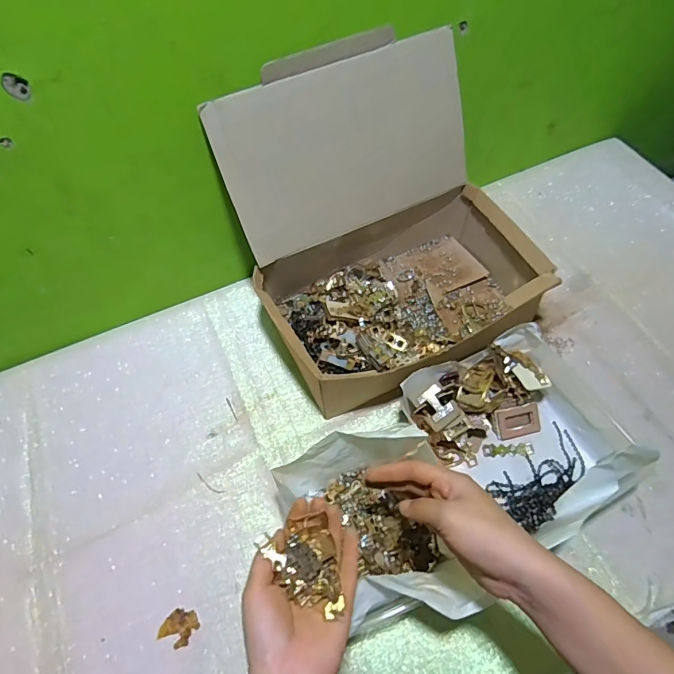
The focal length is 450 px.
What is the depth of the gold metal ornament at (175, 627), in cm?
46.7
